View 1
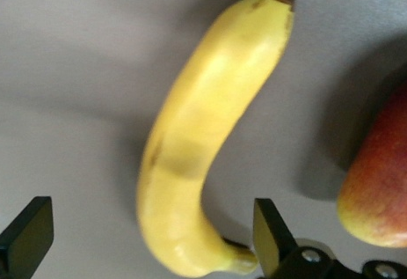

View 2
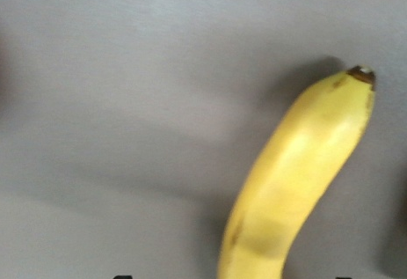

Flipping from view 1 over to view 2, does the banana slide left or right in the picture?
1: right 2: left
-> 1
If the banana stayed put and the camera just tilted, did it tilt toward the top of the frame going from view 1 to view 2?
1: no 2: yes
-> 2
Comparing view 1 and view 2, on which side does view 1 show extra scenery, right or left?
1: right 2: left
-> 1
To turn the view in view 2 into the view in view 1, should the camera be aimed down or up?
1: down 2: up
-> 1
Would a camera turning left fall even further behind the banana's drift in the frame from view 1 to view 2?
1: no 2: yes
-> 2
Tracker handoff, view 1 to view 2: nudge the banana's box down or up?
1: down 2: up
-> 1
